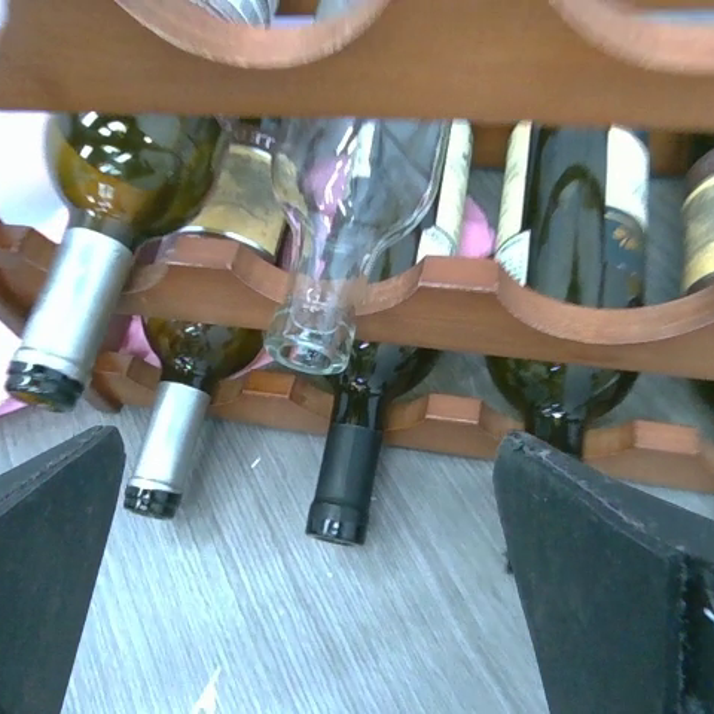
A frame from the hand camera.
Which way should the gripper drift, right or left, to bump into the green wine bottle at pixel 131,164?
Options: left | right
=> left
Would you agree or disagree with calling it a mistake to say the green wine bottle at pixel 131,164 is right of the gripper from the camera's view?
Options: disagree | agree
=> agree
